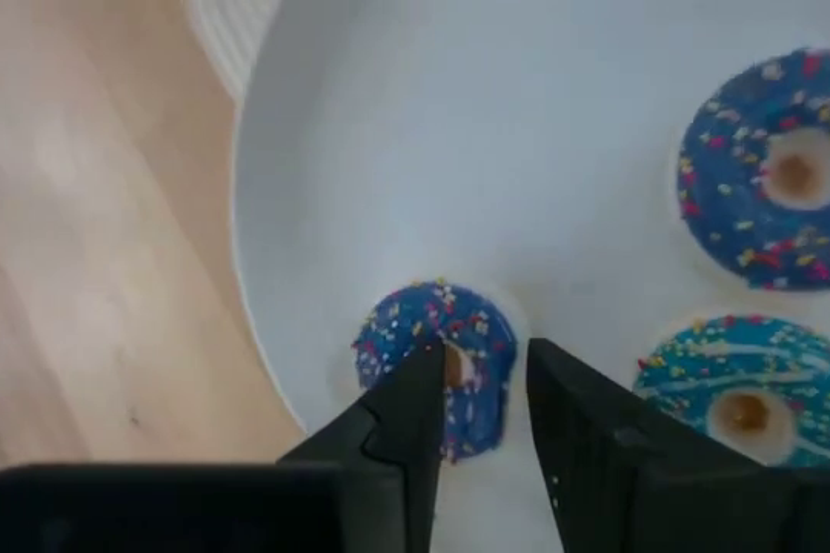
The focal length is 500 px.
Query: Was the camera aimed too far right to have the blue-iced sprinkled donut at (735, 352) centred?
Result: no
Query: Is the strip of image to the left of the blue-iced sprinkled donut wider than the strip to its right?
Result: yes
